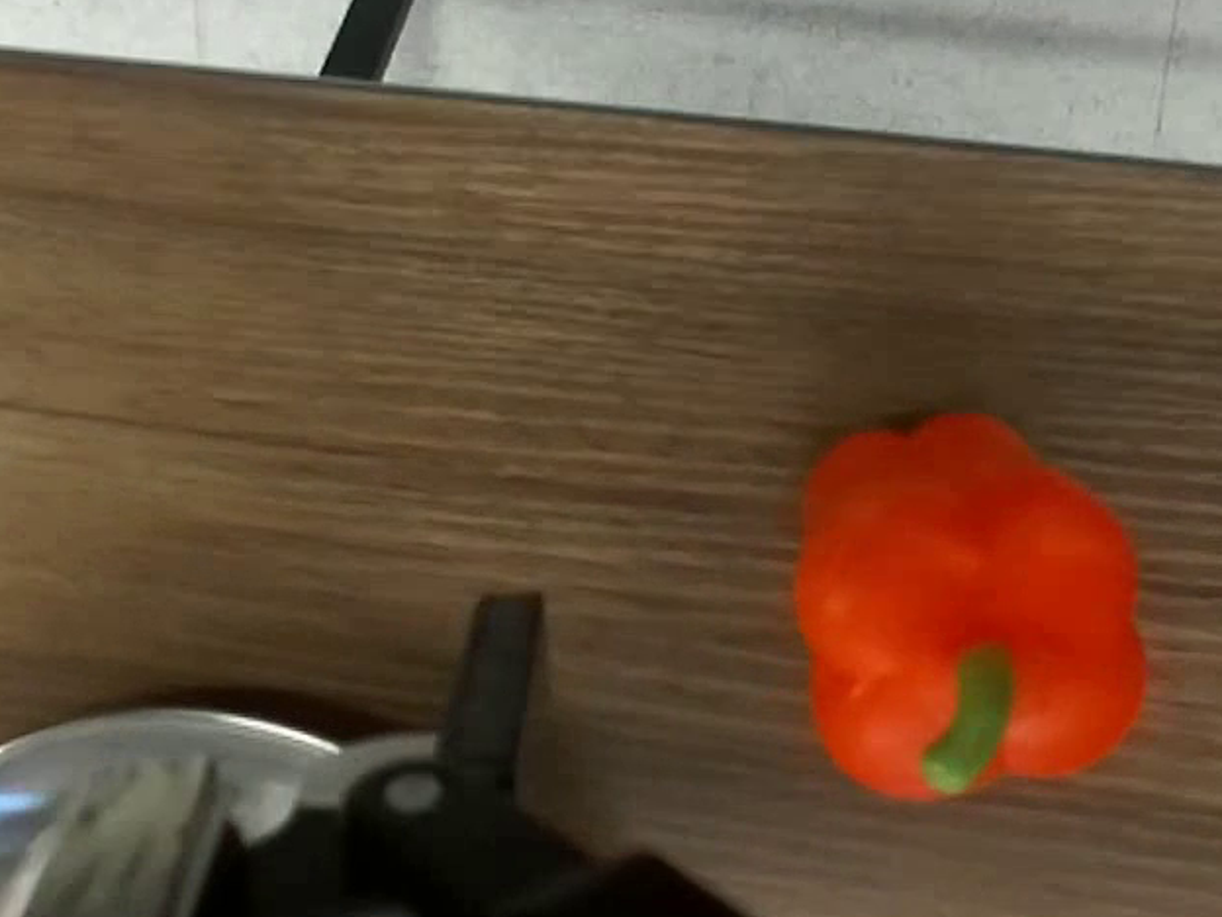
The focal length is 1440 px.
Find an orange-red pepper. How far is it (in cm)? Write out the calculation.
Location: (960, 571)
Edges: (797, 628), (1138, 576)
Span in the image = sqrt((1138 - 797)^2 + (628 - 576)^2) = 345 px
True span ≈ 4.5 cm
Depth = focal length * true span / span in the image = 1440 * 4.5 / 345 = 18.8 cm
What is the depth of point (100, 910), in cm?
9.9
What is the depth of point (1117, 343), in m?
0.231
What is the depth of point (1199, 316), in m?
0.228
